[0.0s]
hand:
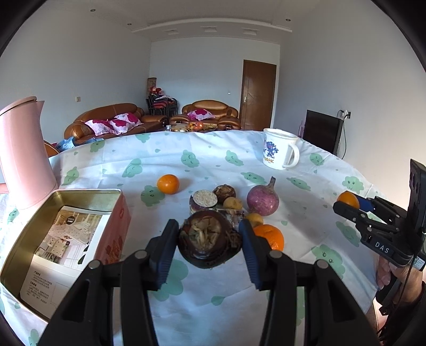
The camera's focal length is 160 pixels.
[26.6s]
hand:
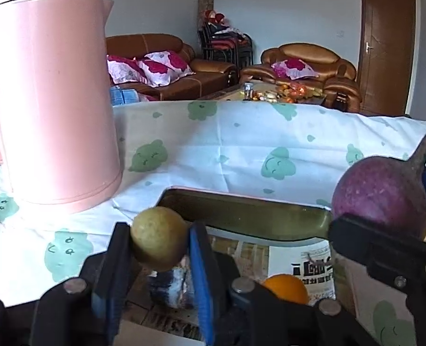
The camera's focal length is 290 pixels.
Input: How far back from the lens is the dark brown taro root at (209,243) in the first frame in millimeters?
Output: 97
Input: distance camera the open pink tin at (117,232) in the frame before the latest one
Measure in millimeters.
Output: 167
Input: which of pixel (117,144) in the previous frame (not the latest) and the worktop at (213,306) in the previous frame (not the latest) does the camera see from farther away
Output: pixel (117,144) in the previous frame (not the latest)
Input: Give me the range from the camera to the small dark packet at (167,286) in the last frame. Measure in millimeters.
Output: 167
